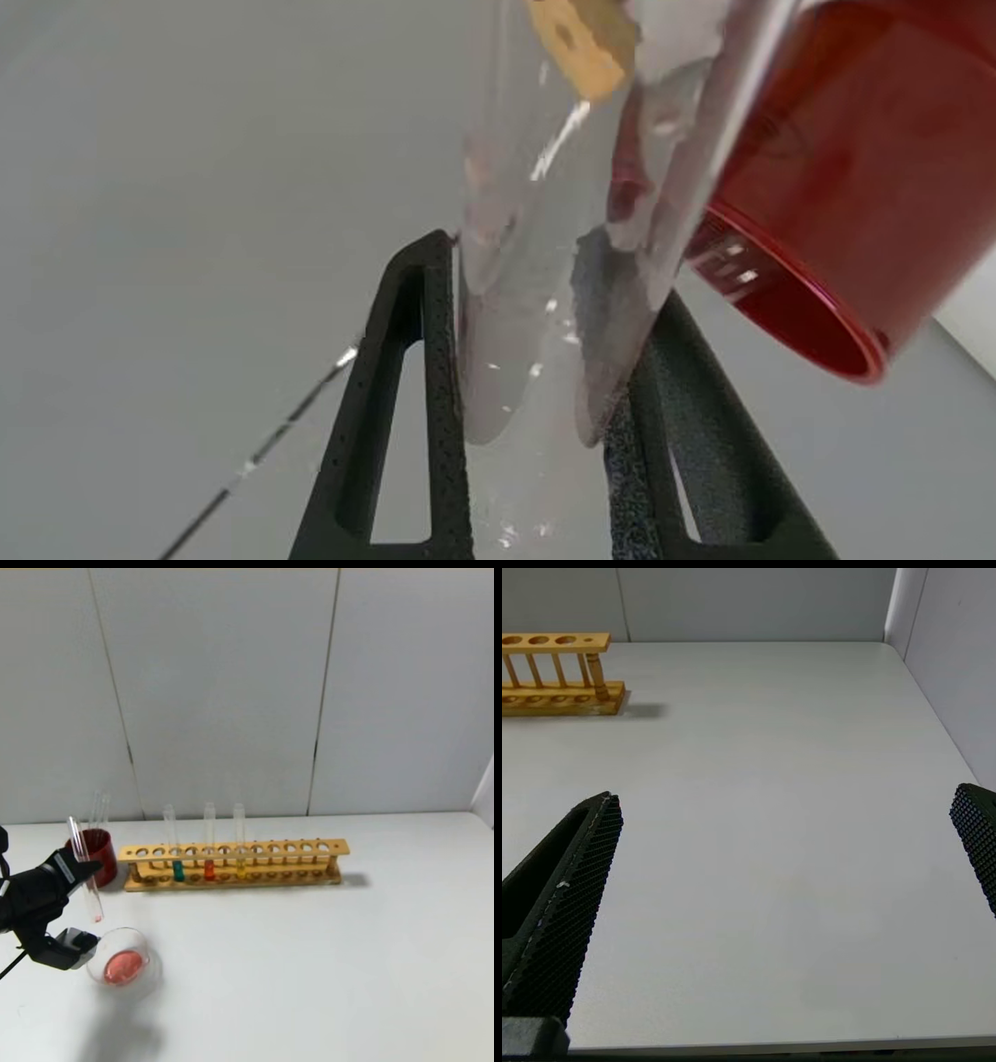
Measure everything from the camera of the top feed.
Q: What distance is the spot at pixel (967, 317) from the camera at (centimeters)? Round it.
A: 42 centimeters.
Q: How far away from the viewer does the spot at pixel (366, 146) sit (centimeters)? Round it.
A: Approximately 41 centimeters.
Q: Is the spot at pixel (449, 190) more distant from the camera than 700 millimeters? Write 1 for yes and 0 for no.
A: 0
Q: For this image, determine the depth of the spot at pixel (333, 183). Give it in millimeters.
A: It's roughly 412 millimeters from the lens.
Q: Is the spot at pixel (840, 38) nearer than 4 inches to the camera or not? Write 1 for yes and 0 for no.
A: 0
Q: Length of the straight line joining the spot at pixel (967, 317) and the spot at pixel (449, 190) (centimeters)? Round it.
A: I'd say 24 centimeters.
